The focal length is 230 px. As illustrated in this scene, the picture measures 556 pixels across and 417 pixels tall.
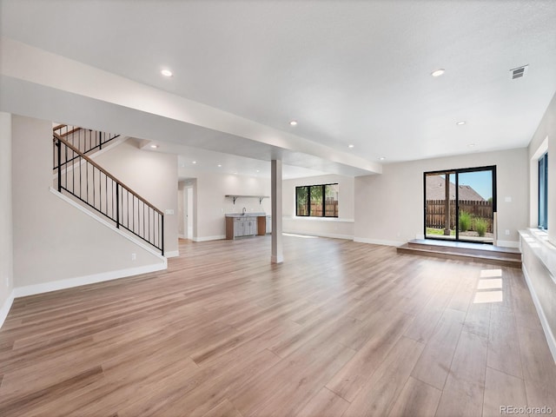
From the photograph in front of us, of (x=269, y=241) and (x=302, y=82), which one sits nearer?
(x=302, y=82)

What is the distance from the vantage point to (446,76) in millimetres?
2604

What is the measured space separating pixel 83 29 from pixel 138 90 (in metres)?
0.81

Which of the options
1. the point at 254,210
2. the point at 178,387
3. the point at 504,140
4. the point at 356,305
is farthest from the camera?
the point at 254,210

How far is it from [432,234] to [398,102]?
568cm

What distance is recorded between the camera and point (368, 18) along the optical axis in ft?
5.88

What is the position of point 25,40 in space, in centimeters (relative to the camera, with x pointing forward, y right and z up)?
(204, -226, 150)

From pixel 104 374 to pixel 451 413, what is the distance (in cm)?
250

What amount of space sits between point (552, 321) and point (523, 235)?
3.26m

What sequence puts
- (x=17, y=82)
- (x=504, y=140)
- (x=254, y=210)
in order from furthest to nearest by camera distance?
(x=254, y=210) > (x=504, y=140) > (x=17, y=82)

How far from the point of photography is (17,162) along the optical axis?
135 inches

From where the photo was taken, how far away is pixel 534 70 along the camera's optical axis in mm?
2480

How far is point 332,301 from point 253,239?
21.6 feet

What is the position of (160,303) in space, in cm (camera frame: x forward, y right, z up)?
(318, -164, -133)

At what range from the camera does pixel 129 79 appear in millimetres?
2646

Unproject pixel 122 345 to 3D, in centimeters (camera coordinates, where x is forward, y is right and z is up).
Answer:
(221, -150, -132)

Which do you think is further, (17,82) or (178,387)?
(17,82)

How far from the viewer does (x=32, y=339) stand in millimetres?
2324

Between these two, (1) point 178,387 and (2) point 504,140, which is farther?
(2) point 504,140

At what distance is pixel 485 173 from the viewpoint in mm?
6359

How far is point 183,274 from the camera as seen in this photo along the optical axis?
14.9 feet

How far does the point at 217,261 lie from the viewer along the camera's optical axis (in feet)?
18.5

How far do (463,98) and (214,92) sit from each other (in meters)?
3.38
